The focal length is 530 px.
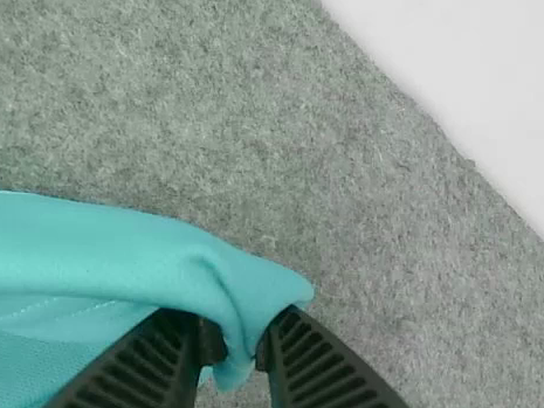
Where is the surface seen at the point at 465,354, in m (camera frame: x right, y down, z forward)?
(0.121, 0.094, 0.335)

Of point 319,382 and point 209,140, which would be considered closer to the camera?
point 319,382

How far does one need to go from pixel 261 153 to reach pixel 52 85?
108 mm

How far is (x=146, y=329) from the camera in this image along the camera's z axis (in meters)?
0.112

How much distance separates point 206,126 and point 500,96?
7.66 inches

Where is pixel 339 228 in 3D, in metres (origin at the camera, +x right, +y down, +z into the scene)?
(0.039, 0.014, 0.303)

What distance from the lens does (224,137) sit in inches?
10.85

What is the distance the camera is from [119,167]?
0.245 metres

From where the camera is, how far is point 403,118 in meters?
0.344

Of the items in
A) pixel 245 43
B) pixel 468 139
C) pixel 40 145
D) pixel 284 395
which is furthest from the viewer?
pixel 468 139

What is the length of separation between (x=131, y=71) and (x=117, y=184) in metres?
0.056

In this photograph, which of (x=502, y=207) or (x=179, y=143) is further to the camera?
(x=502, y=207)

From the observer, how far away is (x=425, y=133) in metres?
0.351

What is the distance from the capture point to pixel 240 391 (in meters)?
0.255

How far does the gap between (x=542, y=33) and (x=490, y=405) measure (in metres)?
0.226

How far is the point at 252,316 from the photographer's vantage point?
0.121 metres

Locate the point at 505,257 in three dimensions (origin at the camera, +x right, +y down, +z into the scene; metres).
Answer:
(0.161, 0.037, 0.371)

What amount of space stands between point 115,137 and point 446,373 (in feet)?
0.776

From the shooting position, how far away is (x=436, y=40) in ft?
1.107

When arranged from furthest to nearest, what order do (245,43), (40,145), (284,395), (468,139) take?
(468,139)
(245,43)
(40,145)
(284,395)

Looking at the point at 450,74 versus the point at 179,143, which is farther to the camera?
the point at 450,74

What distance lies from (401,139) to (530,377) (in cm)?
18.4

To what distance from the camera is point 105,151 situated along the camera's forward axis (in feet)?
0.796
